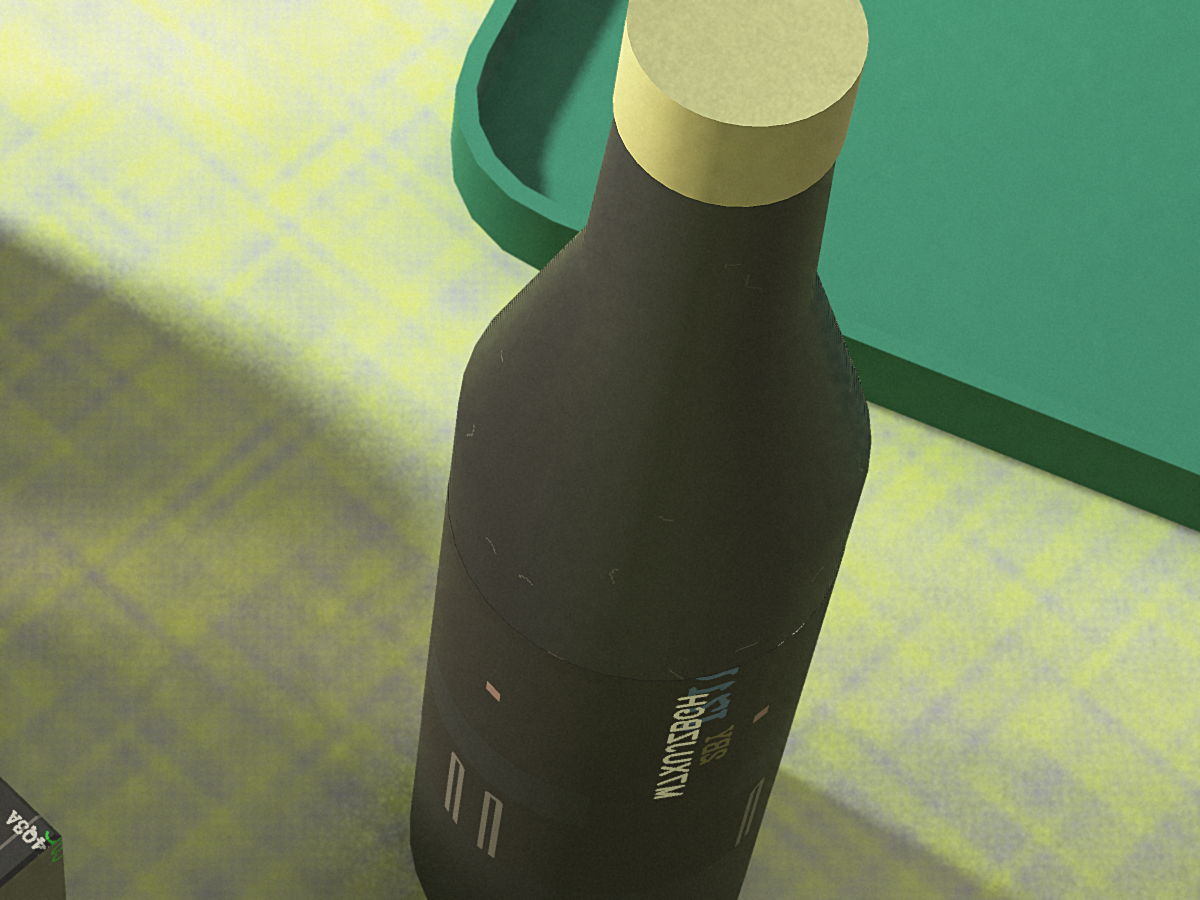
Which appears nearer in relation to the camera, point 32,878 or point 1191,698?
point 32,878

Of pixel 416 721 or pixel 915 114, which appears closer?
pixel 416 721

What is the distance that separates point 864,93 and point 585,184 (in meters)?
0.06

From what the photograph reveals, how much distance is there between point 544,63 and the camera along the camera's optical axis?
73.8cm

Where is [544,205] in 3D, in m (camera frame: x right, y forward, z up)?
(-0.010, 0.702, 0.046)

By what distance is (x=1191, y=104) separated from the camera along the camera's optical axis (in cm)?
74.8

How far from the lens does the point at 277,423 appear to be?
2.273 feet

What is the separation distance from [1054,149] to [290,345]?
0.16 metres

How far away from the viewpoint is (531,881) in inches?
23.89

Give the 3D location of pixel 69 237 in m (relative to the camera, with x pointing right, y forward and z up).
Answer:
(-0.101, 0.710, 0.040)

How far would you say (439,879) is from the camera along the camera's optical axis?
24.95 inches

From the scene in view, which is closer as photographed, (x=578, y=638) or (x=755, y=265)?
(x=755, y=265)

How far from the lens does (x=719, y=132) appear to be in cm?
45.3

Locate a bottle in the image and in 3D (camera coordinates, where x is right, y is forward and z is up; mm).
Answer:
[651,485], at (7, 509, -5)

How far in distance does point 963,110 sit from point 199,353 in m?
0.16

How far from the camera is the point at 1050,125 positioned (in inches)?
29.20

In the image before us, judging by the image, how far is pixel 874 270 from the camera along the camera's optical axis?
0.72 meters
